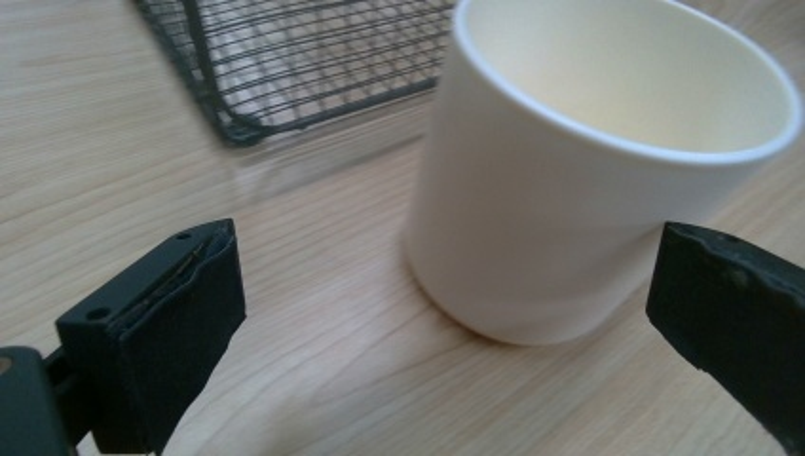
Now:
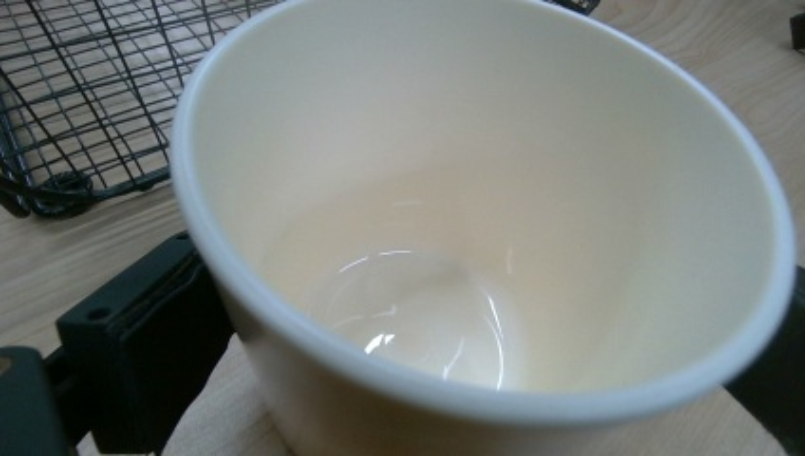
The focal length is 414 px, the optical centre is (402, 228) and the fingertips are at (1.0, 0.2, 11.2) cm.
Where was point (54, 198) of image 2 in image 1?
[249, 127]
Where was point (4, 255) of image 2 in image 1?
[208, 168]
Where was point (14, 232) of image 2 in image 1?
[212, 154]
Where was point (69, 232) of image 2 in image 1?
[249, 156]
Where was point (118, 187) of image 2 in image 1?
[285, 125]
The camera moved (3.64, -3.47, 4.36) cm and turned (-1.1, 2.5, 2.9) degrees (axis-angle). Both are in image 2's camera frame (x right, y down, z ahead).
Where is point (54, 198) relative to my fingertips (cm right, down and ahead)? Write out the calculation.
Match in image 1: (249, 127)
Lens distortion: small
With the camera's turn undone = (249, 127) rotated by (1.1, -2.5, -2.9) degrees = (222, 125)
Parallax in x = 222 - 54 = 168 px
Pixels from centre = 222 - 402 = -180 px
Depth = (focal length · move right - pixels from centre · move ahead) / parallax = (414 · 3.64 - (-180) · 4.36) / 168 = (1506.96 - (-784.8)) / 168 = 2291.76 / 168 = 13.6 cm
Right of the camera ≈ -11.6 cm
Down from the camera ≈ -1.0 cm
Offset = (right, down, depth) - fingertips = (-11.6, -1.0, 13.6) - (1.0, 0.2, 11.2) = (-12.6, -1.2, 2.4) cm
Between the fingers? no
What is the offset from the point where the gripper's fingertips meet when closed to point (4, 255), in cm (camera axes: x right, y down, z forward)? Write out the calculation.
Match in image 1: (208, 168)
Lens distortion: small
With the camera's turn undone = (208, 168) rotated by (1.1, -2.5, -2.9) degrees = (182, 169)
Parallax in x = 182 - 4 = 178 px
Pixels from centre = 182 - 402 = -220 px
Depth = (focal length · move right - pixels from centre · move ahead) / parallax = (414 · 3.64 - (-220) · 4.36) / 178 = (1506.96 - (-959.2)) / 178 = 2466.16 / 178 = 13.9 cm
Right of the camera = (x - centre x) · depth / focal length = (4 - 402) · 13.9 / 414 = -13.4 cm
Down from the camera = (y - centre y) · depth / focal length = (255 - 228) · 13.9 / 414 = 0.9 cm
Offset = (right, down, depth) - fingertips = (-13.4, 0.9, 13.9) - (1.0, 0.2, 11.2) = (-14.4, 0.7, 2.7) cm
Between the fingers? no
